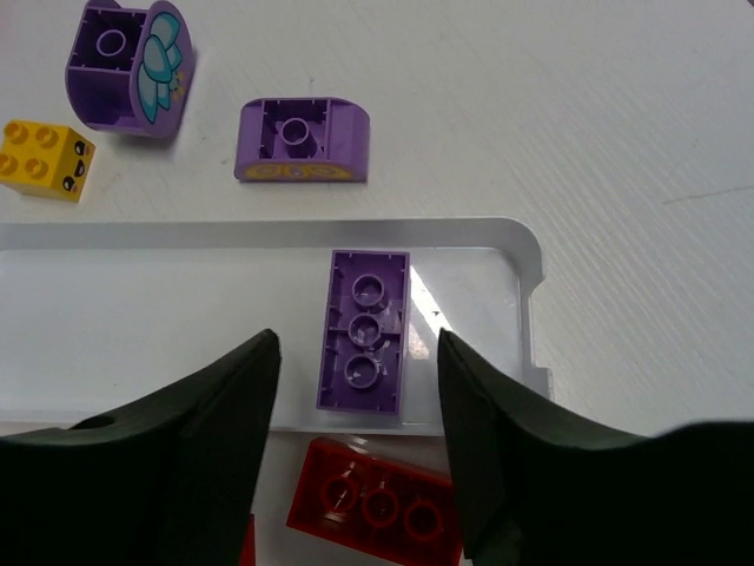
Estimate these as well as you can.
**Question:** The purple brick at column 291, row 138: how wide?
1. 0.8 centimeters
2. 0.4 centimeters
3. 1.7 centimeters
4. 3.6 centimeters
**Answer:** 4.

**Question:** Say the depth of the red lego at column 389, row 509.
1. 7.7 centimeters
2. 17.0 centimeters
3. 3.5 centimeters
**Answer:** 2.

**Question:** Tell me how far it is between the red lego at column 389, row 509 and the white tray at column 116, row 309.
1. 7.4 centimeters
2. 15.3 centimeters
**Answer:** 2.

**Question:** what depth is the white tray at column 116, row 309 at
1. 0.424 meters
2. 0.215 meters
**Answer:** 2.

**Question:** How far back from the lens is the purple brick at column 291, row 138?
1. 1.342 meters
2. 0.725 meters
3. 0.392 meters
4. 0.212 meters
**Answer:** 4.

